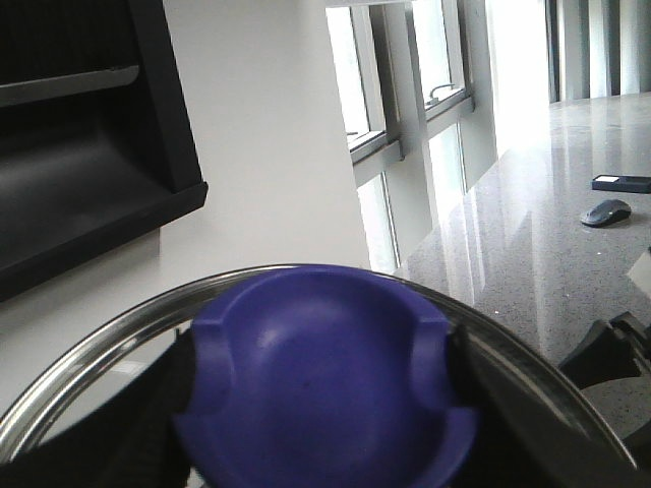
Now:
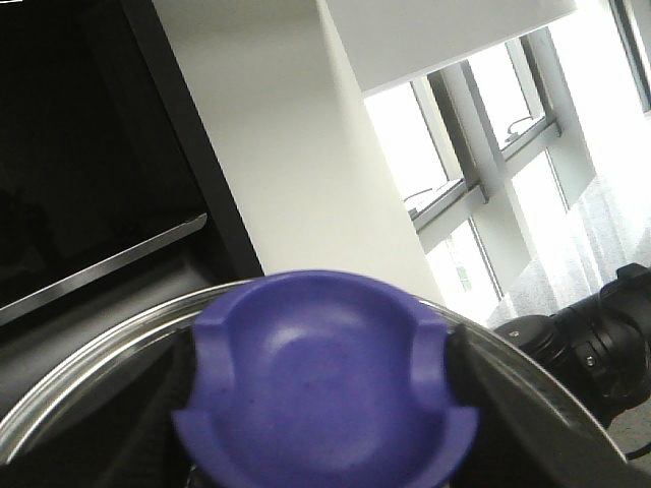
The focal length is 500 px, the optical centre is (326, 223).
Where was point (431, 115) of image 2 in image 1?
[365, 54]
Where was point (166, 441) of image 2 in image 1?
on the gripper
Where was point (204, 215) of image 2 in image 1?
[136, 67]
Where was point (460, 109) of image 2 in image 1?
[395, 58]
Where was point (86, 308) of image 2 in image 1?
out of view
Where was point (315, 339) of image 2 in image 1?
moved
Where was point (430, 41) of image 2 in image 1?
out of view
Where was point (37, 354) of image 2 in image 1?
out of view
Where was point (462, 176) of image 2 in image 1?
[384, 128]
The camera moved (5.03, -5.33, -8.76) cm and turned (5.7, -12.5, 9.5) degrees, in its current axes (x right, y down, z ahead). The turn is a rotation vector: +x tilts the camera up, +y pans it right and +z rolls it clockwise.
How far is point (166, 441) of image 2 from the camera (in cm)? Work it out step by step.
Match in image 1: it moves with the camera, so can't triangulate
Depth by eye ≈ 8.8 cm
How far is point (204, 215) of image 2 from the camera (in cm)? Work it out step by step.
Match in image 1: (136, 67)
Lens distortion: small
Corrected for the turn = (136, 67) rotated by (-5.7, 12.5, -9.5) degrees = (238, 149)
Parallax in y = 149 − 215 = -66 px
Pixels from centre = 149 − 223 = -74 px
Depth = (focal length × move down − pixels from centre × move ahead) ÷ parallax = (500 × (-5.33) − (-74) × (-8.76)) ÷ (-66) = (-2665 − 648.24) ÷ (-66) = -3313.24 ÷ (-66) = 50.2 cm
